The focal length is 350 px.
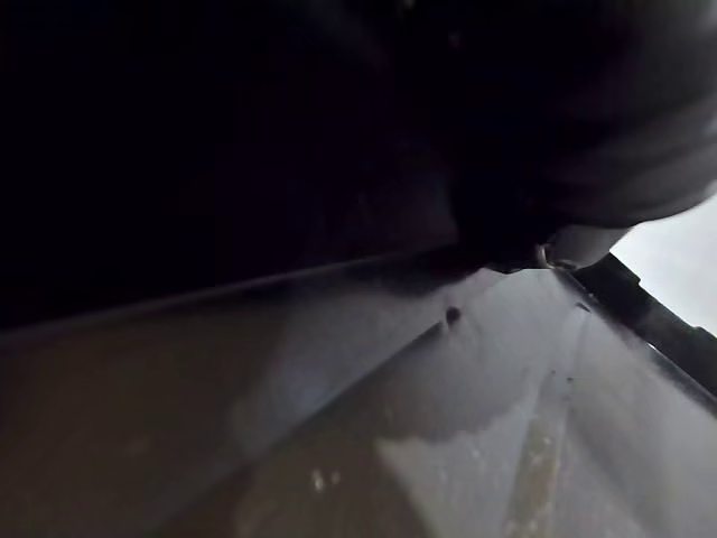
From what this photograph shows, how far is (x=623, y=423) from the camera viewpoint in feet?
0.529

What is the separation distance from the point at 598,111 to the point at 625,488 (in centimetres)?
13.7

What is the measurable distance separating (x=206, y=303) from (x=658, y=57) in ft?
0.344

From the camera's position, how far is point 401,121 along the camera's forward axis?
0.104m

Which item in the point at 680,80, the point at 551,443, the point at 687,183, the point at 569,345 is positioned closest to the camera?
the point at 680,80

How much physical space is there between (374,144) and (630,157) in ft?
0.214

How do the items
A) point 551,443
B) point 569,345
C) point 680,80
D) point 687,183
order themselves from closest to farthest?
point 680,80, point 687,183, point 551,443, point 569,345

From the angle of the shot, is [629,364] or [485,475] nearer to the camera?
[485,475]

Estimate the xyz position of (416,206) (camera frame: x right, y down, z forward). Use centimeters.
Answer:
(1.7, -2.8, 12.0)

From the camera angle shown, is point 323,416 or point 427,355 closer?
point 323,416

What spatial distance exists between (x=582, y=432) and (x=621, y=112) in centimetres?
11.8

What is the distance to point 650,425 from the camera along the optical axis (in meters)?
0.175

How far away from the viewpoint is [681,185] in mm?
94

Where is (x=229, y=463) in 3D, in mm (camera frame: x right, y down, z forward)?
(-25, 32, 64)

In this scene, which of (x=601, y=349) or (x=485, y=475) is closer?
(x=485, y=475)

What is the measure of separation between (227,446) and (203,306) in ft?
0.093

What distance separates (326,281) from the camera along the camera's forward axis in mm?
99

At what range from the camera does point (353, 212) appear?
105 millimetres

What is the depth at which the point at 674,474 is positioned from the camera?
0.533 feet

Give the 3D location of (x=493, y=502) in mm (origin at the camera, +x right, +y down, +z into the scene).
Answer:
(35, 59, 98)

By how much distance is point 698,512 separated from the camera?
0.155m

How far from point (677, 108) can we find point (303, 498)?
0.113 metres

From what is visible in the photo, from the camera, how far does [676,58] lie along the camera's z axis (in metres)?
0.069
